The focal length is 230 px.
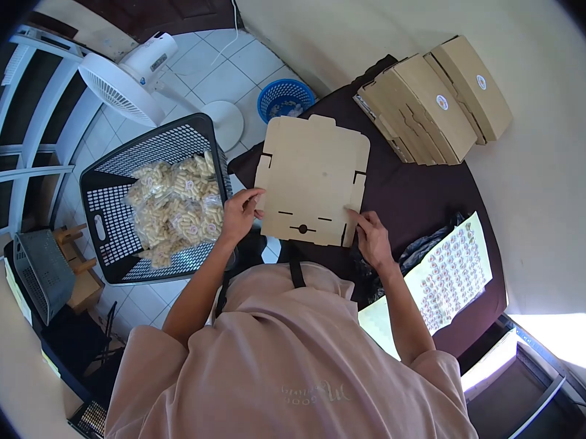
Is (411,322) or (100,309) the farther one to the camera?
(100,309)

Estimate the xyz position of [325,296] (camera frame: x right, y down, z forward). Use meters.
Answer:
(0.059, 0.141, 0.393)

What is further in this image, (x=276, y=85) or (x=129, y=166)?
(x=276, y=85)

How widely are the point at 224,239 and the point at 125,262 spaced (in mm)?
571

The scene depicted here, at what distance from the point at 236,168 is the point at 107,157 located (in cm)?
47.6

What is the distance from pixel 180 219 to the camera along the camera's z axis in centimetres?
71.6

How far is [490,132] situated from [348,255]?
43.5cm

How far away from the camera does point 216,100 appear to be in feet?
3.92

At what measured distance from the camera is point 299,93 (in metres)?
1.04

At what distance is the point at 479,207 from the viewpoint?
1.826 feet

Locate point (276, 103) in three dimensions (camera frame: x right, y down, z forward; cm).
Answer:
(-9.7, -65.5, 115.0)

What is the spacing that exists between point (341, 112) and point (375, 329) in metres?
0.61

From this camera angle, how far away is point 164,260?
0.67m

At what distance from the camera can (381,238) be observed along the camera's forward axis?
468mm

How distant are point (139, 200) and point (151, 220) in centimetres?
11.6

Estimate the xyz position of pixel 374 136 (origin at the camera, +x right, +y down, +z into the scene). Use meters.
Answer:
(0.201, -0.208, 0.509)

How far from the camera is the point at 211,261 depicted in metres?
0.42

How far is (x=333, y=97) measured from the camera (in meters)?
0.49

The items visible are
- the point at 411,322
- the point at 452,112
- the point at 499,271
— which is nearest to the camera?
the point at 452,112

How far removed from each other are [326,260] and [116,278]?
736 millimetres

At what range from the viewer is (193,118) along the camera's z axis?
51.1 centimetres

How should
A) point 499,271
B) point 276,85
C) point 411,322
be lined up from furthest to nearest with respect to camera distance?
1. point 276,85
2. point 499,271
3. point 411,322

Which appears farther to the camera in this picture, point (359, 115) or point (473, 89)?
point (359, 115)
